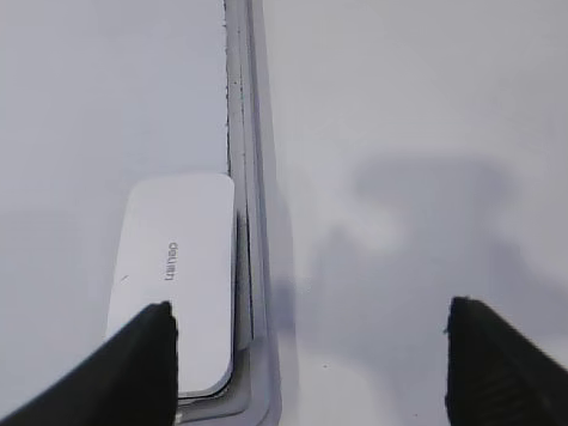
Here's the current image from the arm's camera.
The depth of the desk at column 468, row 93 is 43.2 cm.
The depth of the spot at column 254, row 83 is 45.7 cm.
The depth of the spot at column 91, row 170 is 40.7 cm.
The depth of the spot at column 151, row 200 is 34.7 cm.
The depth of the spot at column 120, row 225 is 37.8 cm.
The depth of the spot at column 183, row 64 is 46.3 cm.
